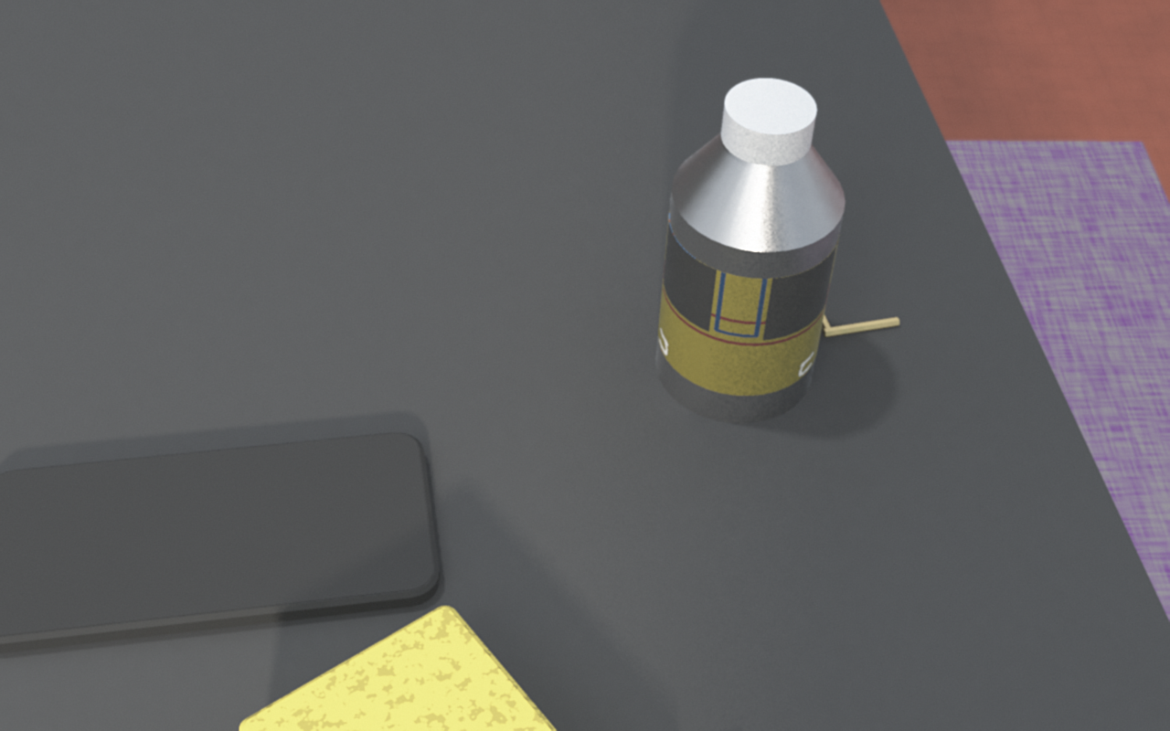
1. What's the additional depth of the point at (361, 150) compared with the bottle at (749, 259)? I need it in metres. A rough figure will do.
0.16
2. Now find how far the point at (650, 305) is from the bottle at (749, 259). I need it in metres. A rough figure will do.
0.10
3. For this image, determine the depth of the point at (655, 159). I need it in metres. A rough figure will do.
0.70
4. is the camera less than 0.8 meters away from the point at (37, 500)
Yes
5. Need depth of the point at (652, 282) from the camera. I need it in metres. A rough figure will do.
0.65
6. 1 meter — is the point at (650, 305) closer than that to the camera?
Yes
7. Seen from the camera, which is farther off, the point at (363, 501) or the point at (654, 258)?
point at (654, 258)
